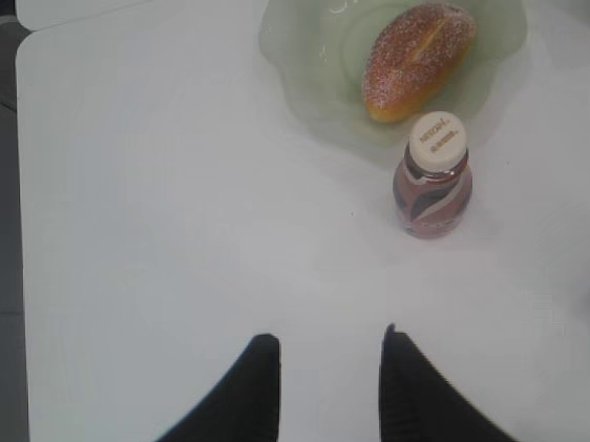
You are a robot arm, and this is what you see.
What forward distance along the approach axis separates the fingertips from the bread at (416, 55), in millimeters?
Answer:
Around 330 millimeters to go.
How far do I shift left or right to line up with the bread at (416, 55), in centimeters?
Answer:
It comes to 7.1 centimeters right.
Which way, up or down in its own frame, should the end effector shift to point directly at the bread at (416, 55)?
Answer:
Move up.
